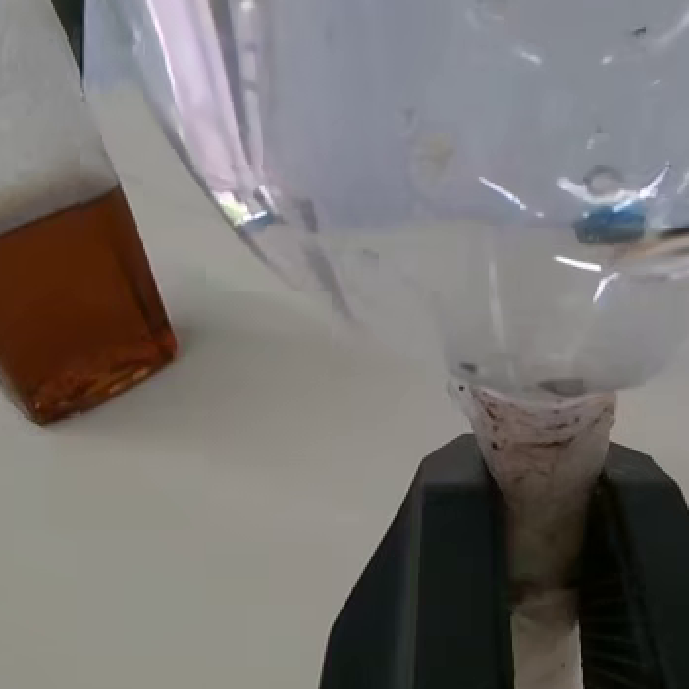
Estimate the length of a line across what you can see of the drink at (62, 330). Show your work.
True size: about 6.1 cm
Edges: (25, 224), (89, 407)
Apparent size = sqrt((89 - 25)^2 + (407 - 224)^2) = 194 px
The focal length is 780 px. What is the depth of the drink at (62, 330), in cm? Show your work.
Depth = focal length * true size / apparent size = 780 * 6.1 / 194 = 24.5 cm
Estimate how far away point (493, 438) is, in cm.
7.2
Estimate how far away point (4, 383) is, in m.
0.241
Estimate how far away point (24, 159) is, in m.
0.225
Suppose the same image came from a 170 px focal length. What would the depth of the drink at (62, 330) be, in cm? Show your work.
Depth = focal length * true size / apparent size = 170 * 6.1 / 194 = 5.3 cm
